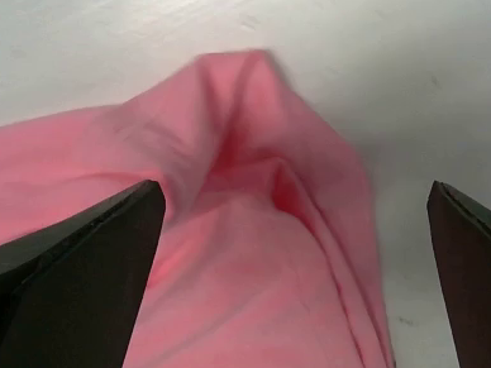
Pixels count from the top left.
### The pink cloth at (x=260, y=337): left or right of the hand?
Left

